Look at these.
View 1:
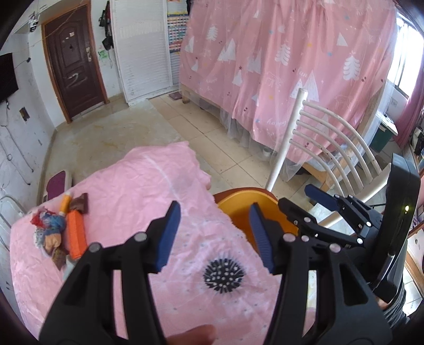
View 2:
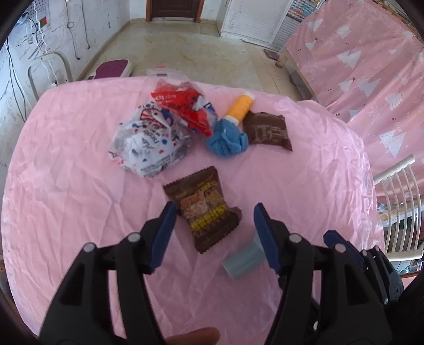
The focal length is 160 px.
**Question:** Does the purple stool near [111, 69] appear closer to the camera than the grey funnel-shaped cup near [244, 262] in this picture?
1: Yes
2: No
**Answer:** 2: No

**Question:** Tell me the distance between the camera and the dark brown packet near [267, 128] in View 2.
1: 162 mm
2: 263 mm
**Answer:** 1: 162 mm

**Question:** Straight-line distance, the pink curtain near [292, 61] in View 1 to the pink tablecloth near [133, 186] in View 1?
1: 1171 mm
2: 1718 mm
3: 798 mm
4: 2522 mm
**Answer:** 1: 1171 mm

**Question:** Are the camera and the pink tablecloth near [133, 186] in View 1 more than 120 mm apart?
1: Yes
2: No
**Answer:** 1: Yes

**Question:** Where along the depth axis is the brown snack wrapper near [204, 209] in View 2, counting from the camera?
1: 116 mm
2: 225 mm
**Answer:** 1: 116 mm

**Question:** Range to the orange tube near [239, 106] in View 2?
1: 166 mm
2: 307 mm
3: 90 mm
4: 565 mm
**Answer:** 1: 166 mm

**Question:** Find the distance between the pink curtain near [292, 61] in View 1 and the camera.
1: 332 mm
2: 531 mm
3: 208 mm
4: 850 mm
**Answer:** 4: 850 mm

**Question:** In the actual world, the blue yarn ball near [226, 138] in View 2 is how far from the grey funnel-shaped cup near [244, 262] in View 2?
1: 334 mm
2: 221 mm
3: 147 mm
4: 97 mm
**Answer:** 4: 97 mm

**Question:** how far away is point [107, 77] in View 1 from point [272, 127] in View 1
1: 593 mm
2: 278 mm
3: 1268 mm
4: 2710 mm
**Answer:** 4: 2710 mm

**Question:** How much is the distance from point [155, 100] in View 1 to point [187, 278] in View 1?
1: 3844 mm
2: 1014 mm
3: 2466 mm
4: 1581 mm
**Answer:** 3: 2466 mm

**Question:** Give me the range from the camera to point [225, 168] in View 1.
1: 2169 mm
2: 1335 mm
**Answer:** 2: 1335 mm

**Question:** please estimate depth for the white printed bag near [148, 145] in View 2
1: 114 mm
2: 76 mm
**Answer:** 1: 114 mm

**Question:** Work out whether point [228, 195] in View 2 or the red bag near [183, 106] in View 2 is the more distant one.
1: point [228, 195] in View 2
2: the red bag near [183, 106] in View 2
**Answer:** 1: point [228, 195] in View 2

